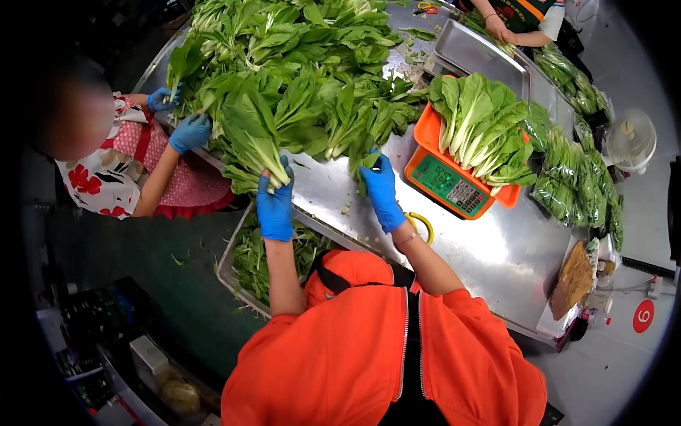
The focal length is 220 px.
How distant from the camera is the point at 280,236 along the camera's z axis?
15.12 inches

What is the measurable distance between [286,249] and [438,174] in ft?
1.206

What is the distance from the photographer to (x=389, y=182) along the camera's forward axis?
0.419m

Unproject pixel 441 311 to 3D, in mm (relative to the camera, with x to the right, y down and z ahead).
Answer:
(106, 119, 228)

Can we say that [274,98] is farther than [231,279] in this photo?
No

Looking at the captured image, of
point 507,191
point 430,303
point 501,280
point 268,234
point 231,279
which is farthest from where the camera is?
point 231,279

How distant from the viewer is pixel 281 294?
1.252ft

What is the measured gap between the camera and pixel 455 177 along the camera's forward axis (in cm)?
46.0

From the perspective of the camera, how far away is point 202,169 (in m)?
0.671

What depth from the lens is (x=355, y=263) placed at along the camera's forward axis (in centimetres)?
41.4

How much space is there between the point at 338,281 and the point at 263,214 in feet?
0.612

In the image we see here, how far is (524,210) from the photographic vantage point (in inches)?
20.92

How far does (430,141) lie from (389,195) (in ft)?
0.486

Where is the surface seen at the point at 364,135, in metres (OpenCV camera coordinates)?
(0.027, -0.173, 0.467)

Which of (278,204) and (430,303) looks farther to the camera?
(278,204)

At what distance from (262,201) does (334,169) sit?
212 mm

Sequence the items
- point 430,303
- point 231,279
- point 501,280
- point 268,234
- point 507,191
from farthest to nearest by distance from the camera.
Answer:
point 231,279, point 501,280, point 507,191, point 268,234, point 430,303

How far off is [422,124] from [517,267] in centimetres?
52.3

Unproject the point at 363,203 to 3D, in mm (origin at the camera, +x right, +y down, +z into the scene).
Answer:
(25, -22, 528)

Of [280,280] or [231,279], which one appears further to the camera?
[231,279]

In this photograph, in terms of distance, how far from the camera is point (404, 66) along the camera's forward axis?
0.547 meters

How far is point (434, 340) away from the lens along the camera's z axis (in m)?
0.200

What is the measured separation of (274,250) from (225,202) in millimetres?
740
